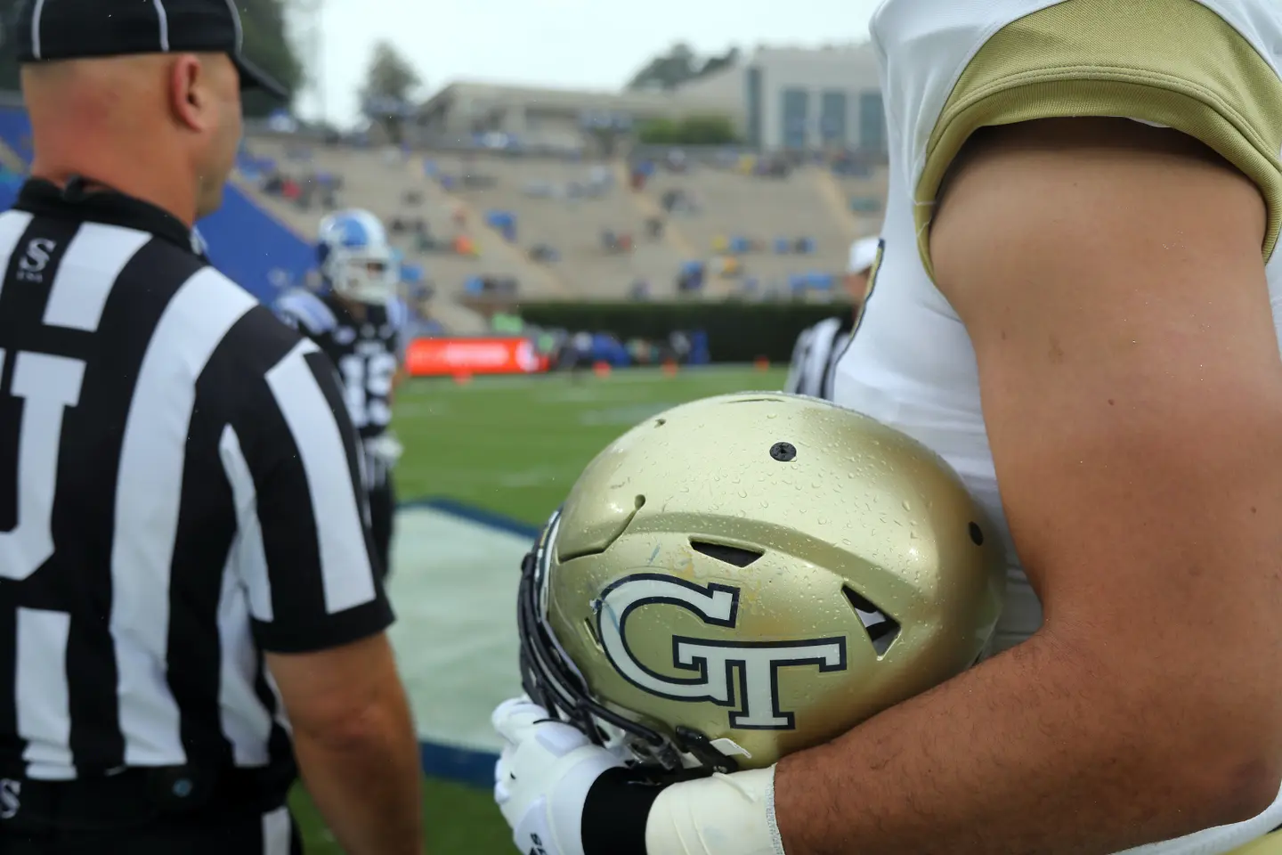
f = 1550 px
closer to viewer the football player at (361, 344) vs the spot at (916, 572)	the spot at (916, 572)
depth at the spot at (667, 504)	217 cm
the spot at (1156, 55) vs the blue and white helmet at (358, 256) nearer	the spot at (1156, 55)
